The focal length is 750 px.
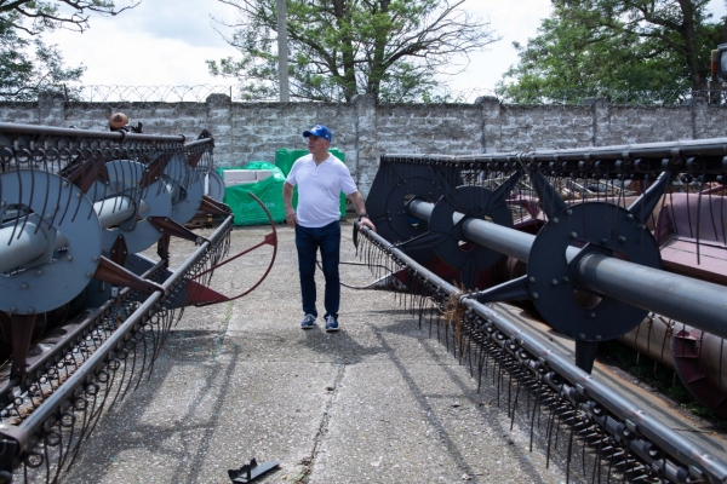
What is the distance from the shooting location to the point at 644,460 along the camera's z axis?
2.35m

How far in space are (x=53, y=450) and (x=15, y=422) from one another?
0.24 metres

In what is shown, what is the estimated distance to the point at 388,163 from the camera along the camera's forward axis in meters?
7.71

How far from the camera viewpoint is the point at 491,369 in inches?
202

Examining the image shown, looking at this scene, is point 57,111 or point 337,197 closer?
point 337,197

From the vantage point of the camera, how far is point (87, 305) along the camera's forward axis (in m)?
5.39

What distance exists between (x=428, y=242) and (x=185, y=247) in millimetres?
6267

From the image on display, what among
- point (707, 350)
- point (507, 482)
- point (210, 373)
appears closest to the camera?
point (507, 482)

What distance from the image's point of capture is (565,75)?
30.6m

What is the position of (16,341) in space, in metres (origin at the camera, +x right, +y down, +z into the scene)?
(-1.70, 0.49, 3.68)

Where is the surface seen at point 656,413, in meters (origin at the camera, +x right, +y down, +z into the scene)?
(1.73, 1.01, 4.43)

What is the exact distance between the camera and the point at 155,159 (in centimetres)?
552

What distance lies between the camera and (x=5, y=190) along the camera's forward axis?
3.17 meters

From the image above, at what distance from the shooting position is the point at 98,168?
3.80 metres

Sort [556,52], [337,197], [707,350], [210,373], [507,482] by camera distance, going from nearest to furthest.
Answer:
[507,482]
[707,350]
[210,373]
[337,197]
[556,52]

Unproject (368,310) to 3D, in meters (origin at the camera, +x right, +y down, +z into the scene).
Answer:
(0.05, 0.62, 6.86)

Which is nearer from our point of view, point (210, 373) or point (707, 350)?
point (707, 350)

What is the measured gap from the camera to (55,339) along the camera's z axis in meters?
4.46

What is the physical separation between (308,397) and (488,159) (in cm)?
188

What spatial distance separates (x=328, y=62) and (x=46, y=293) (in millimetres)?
22229

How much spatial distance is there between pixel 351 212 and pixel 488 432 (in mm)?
11889

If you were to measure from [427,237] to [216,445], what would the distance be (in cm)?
270

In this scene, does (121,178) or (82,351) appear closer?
(82,351)
